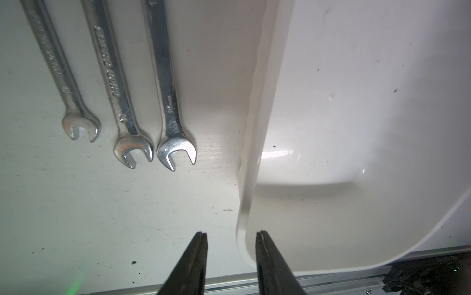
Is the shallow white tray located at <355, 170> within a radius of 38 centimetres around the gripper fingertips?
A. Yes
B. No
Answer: A
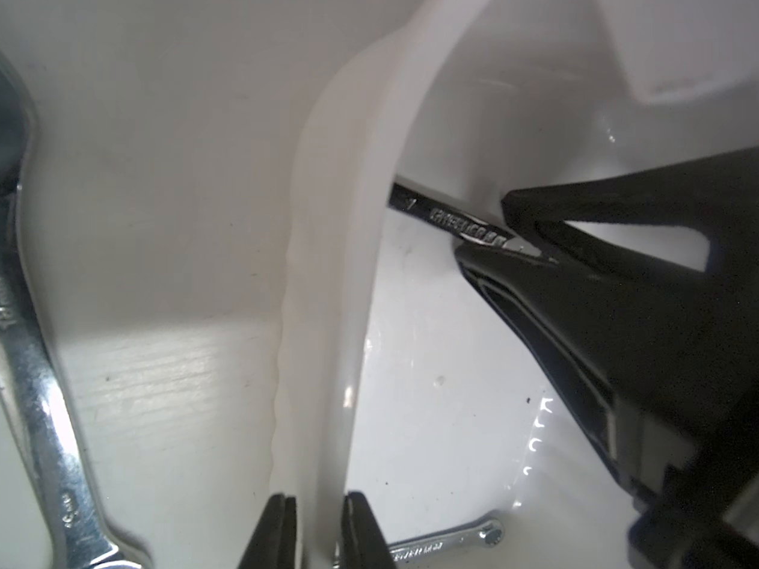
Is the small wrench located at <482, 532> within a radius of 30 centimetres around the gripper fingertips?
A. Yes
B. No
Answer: A
